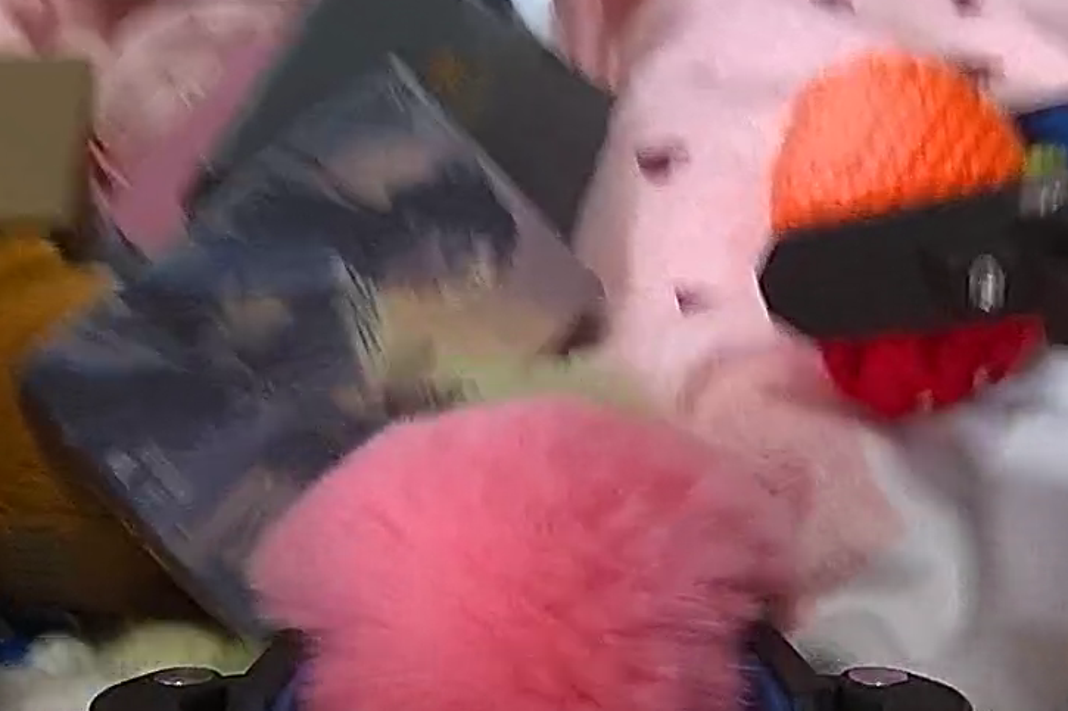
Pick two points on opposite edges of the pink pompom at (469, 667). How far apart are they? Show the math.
Physical size ≈ 4.6 cm
Opposite edges: (299, 672), (745, 661)
Apparent size = √((745 − 299)² + (672 − 661)²) = 446 px
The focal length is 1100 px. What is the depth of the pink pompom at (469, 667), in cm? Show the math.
Depth = focal length × physical size ÷ apparent size = 1100 × 4.6 ÷ 446 = 11.3 cm
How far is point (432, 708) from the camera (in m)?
0.105
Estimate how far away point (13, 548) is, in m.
0.181
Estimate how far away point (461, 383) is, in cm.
17.9
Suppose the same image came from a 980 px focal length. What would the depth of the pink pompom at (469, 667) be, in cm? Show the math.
Depth = focal length × physical size ÷ apparent size = 980 × 4.6 ÷ 446 = 10.1 cm
